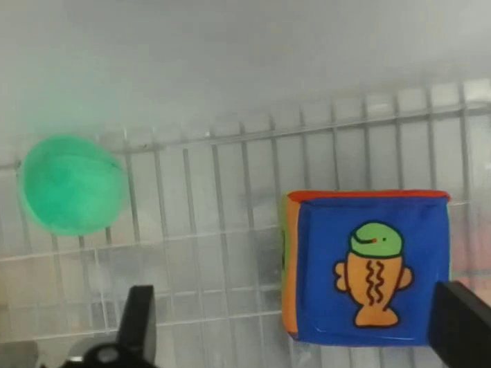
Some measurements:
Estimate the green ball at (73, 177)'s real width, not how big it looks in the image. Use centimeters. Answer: 6.4cm
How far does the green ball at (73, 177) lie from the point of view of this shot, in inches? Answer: 11.7in
